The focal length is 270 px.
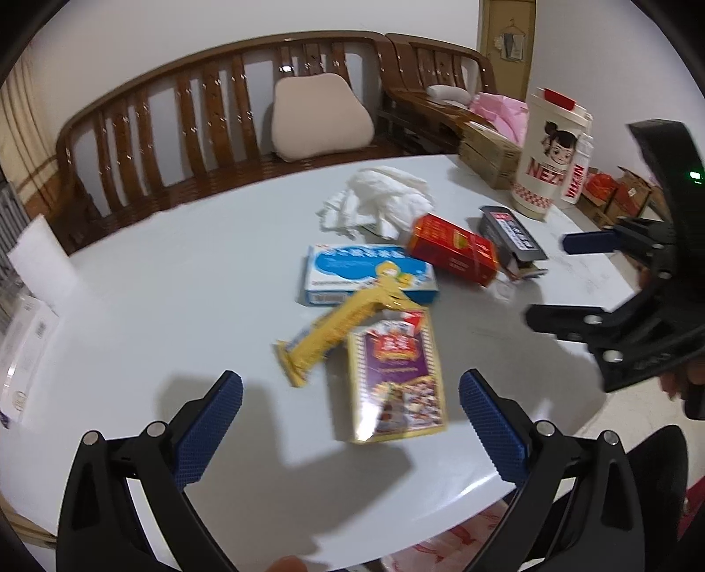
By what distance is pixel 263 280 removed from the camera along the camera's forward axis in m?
0.257

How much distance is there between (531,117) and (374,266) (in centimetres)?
29.8

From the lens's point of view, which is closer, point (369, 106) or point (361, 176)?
point (361, 176)

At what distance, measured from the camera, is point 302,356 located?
7.11 inches

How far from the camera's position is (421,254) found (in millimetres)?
236

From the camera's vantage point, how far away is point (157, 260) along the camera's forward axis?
282 millimetres

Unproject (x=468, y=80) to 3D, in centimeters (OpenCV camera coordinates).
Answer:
(69.8, -126.9, 109.9)

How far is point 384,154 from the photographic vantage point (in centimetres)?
100.8

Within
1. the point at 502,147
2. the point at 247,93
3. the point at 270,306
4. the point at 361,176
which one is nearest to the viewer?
the point at 270,306

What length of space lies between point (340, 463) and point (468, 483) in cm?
9.1

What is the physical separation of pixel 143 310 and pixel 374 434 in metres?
0.264

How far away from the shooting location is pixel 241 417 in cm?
17.2

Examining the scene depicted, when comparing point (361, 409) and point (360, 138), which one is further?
point (360, 138)

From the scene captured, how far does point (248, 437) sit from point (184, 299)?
0.158 metres

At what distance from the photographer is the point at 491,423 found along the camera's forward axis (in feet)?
0.254

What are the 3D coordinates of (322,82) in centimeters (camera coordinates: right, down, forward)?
(-11.7, -89.4, 87.1)

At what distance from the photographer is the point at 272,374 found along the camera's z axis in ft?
0.637

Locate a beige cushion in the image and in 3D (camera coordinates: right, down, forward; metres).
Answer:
(320,116), at (-0.118, -0.702, 0.888)
